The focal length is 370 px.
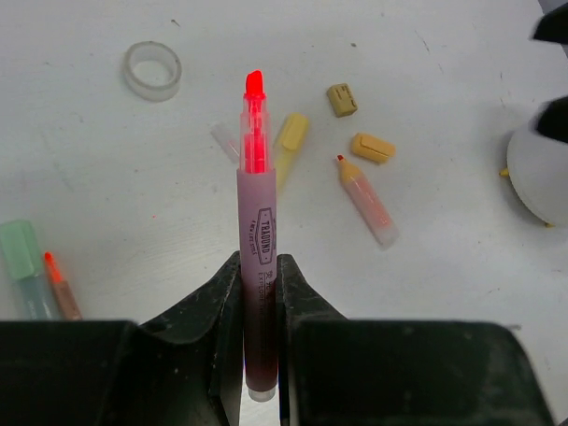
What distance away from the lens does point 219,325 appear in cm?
7.9

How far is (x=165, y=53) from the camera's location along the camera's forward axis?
34.2 centimetres

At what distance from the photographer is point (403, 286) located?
37.5 cm

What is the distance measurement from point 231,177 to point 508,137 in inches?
15.06

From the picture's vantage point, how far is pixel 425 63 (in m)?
0.47

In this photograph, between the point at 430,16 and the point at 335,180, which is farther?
the point at 430,16

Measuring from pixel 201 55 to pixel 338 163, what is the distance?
177mm

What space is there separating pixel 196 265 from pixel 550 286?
16.60 inches

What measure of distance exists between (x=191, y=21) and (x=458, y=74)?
34.4 centimetres

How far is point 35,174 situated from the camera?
0.29 metres

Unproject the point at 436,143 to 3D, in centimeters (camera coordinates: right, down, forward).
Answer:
(18.3, -8.3, 44.3)

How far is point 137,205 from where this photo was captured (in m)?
0.31

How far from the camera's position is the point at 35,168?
0.952 ft

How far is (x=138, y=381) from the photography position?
40mm

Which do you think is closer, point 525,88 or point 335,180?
point 335,180

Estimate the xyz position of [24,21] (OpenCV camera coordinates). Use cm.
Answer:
(-22.8, -16.8, 31.8)

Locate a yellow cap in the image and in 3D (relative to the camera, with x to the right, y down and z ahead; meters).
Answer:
(373, 147), at (0.094, -0.069, 0.389)

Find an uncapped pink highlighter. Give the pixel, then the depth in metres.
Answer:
[257, 207], 0.104 metres

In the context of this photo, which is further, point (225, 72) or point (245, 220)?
point (225, 72)
